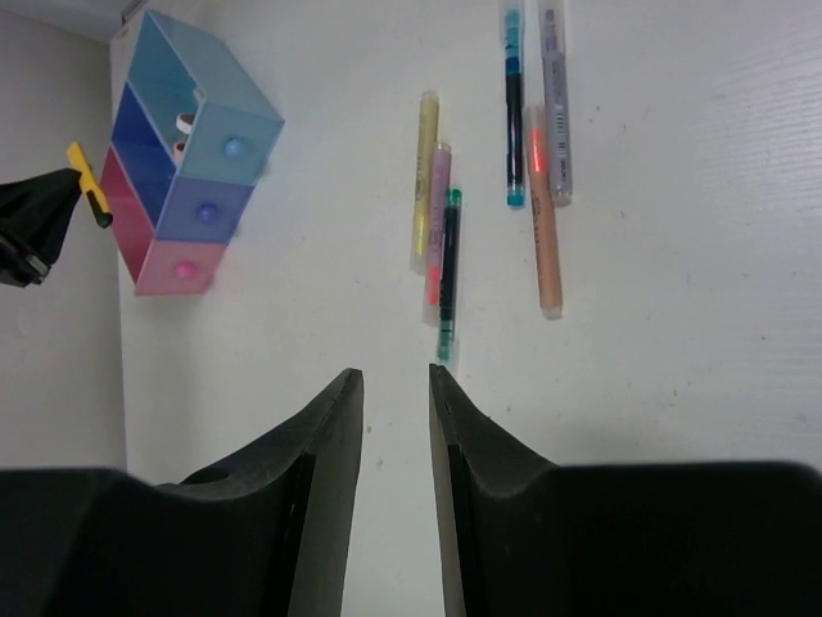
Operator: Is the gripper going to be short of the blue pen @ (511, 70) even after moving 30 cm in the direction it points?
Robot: No
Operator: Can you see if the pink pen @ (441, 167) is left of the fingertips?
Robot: No
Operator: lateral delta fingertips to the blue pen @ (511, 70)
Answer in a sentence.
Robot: The arm's lateral step to align the jaws with the blue pen @ (511, 70) is 6.3 cm to the right.
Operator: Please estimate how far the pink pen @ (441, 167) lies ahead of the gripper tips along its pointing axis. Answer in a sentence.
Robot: The fingertips would come level with the pink pen @ (441, 167) after a forward move of 20.3 cm.
